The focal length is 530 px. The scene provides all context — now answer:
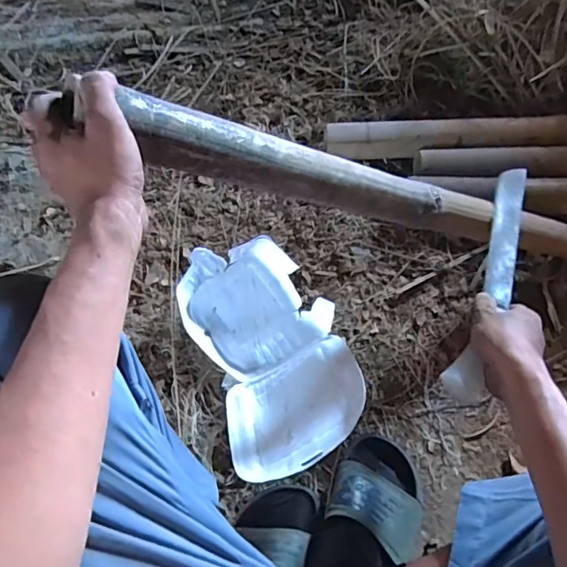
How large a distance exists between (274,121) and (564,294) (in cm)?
64.4

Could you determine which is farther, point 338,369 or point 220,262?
point 220,262

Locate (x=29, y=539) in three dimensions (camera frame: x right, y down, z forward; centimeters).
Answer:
(-14.2, 14.3, 29.6)

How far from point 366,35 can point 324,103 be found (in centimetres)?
24.0

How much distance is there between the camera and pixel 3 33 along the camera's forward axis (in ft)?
4.019

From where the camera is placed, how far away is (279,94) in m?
1.159

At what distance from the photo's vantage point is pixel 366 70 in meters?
1.153

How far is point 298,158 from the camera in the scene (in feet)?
1.774

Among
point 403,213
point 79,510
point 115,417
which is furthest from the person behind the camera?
point 403,213

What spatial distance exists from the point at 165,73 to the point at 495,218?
0.826 meters

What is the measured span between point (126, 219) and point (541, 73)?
39.14 inches

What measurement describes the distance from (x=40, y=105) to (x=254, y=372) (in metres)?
0.493

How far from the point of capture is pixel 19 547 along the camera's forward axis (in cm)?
29.1

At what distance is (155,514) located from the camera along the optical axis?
39.5cm

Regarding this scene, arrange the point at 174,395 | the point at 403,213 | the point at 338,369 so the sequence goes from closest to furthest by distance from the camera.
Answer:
the point at 403,213 < the point at 338,369 < the point at 174,395

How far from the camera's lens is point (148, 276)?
91.6cm

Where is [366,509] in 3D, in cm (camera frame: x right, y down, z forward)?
(10.1, 27.6, 65.0)

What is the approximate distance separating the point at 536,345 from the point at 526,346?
1.7 centimetres

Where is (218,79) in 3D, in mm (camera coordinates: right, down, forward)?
(-146, -458, 1191)

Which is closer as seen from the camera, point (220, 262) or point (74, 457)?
point (74, 457)

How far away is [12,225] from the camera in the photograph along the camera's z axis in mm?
962

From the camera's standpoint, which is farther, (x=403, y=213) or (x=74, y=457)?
(x=403, y=213)

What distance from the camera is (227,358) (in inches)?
32.43
